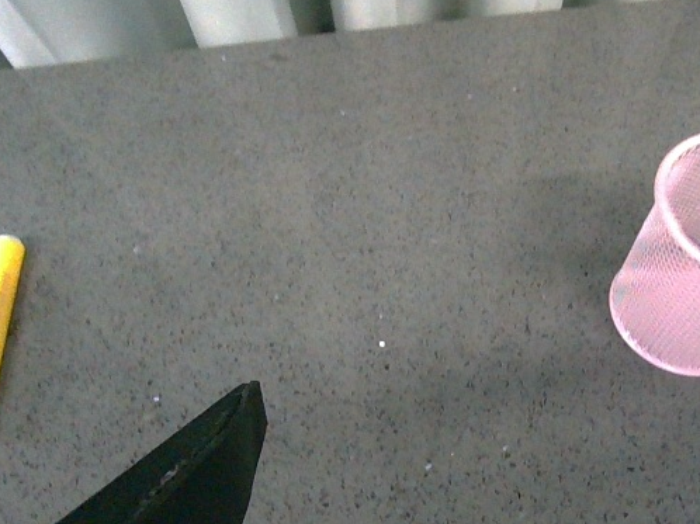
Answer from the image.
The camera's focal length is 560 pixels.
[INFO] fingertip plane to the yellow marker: 22.0 centimeters
